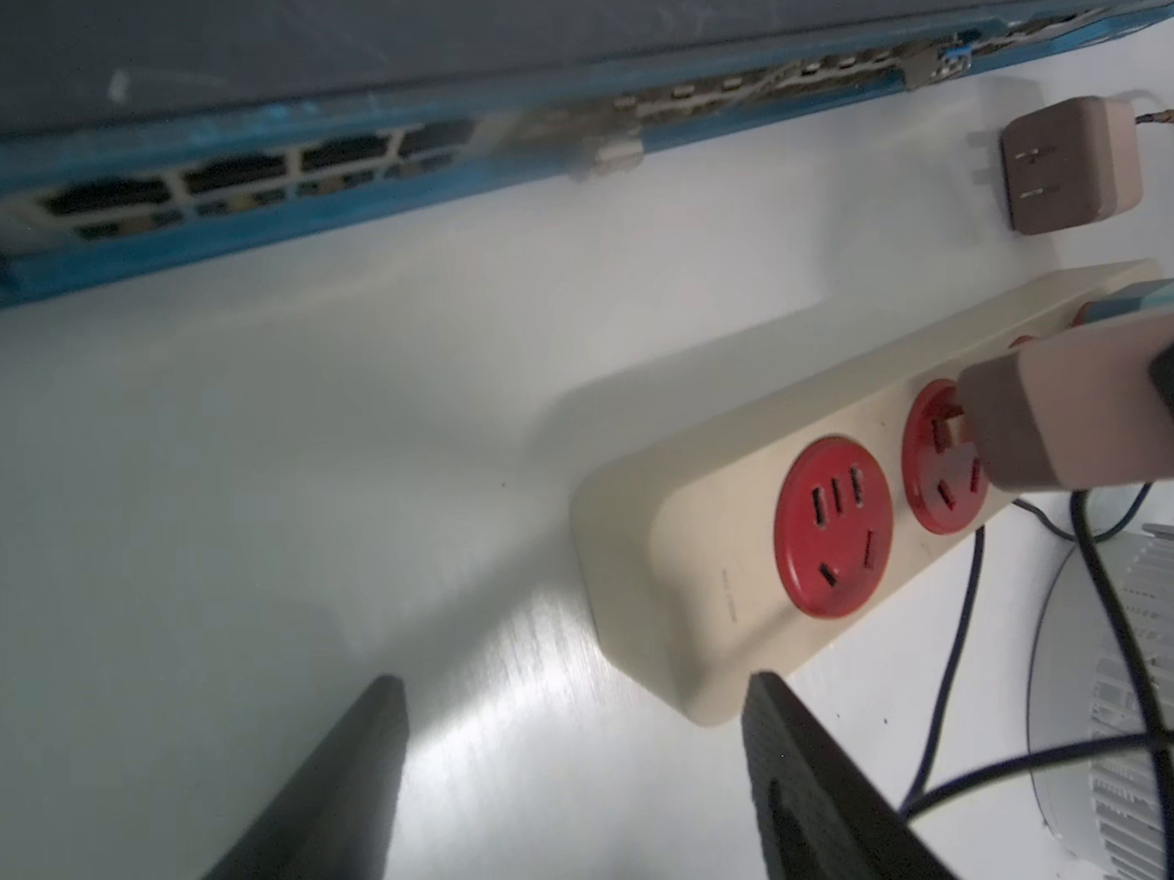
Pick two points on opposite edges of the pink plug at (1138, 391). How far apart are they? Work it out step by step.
Real size ≈ 2.9 cm
Opposite edges: (1121, 316), (1159, 480)
Apparent size = √((1159 - 1121)² + (480 - 316)²) = 168 px
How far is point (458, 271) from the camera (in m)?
0.113
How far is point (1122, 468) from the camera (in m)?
0.104
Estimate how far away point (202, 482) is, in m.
0.093
